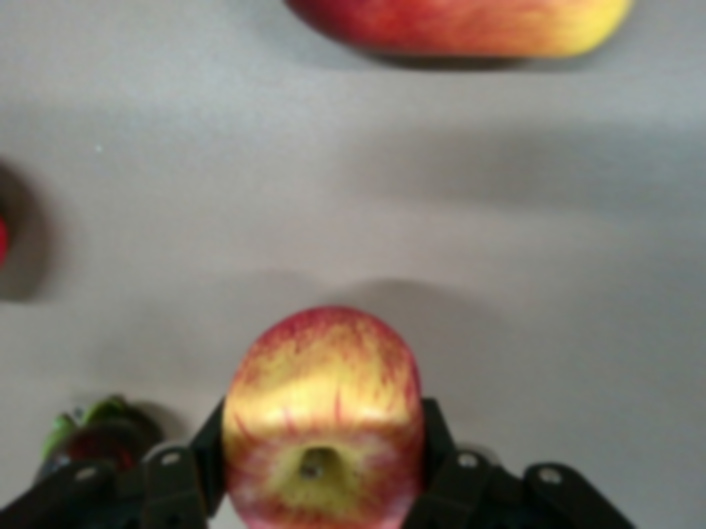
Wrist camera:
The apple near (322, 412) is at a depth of 11.8 centimetres.
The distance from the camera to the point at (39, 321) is 23.0 centimetres.
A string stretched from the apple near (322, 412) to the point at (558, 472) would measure 6.2 centimetres.
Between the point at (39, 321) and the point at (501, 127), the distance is 25.3 centimetres.
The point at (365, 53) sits 17.1 centimetres from the camera.
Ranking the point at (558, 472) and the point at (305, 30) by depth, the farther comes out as the point at (305, 30).
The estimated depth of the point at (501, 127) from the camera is 17.4 centimetres.
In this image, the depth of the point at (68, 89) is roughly 18.9 centimetres.
